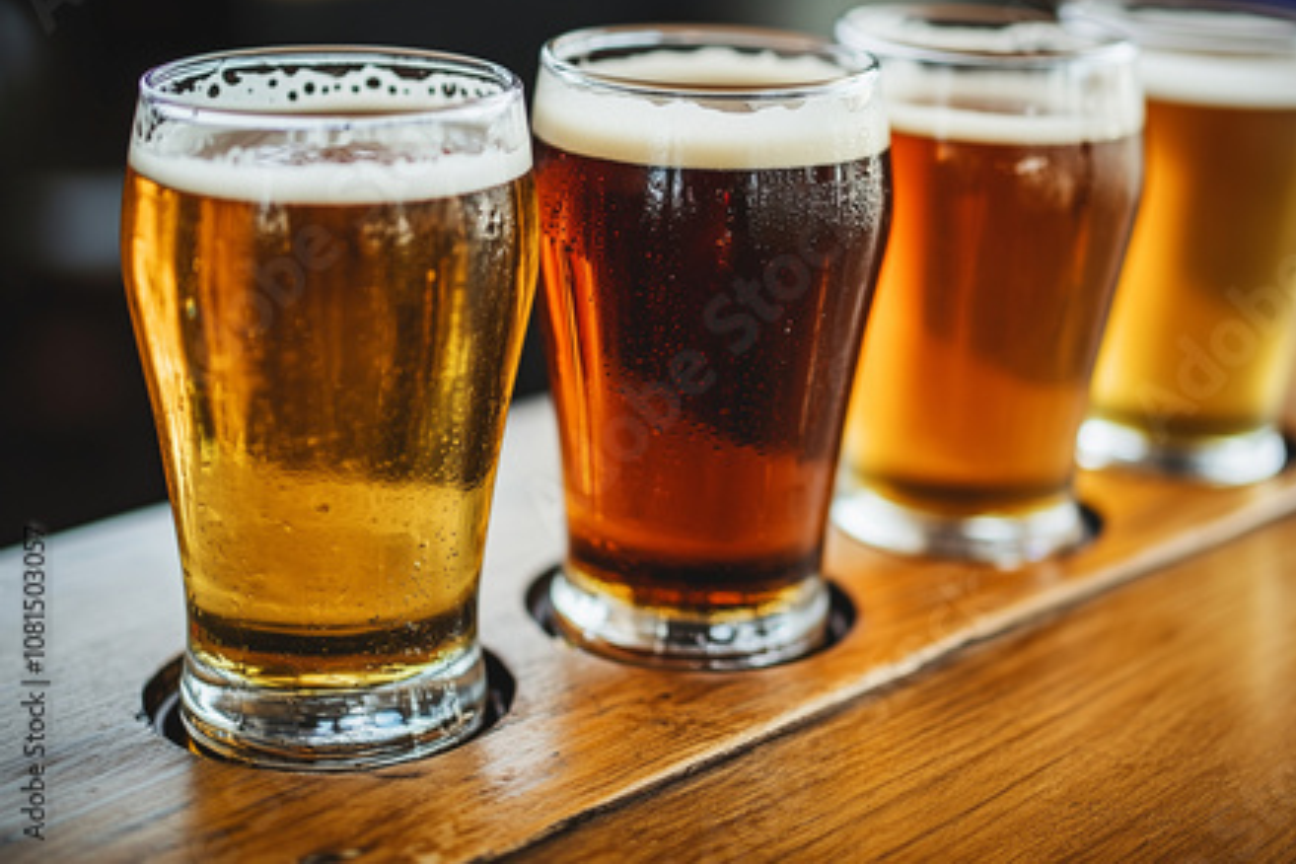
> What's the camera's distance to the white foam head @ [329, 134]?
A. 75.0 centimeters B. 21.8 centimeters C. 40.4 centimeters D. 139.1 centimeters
C
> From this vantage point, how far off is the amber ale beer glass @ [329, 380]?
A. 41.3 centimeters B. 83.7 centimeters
A
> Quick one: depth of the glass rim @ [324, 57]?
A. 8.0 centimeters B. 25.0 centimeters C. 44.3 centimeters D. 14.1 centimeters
C
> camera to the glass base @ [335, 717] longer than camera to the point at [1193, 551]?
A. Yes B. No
B
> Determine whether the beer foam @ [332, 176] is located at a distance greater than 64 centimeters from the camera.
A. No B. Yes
A
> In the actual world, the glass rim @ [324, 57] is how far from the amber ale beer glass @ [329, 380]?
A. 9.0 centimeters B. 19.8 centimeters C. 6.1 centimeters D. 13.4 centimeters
C
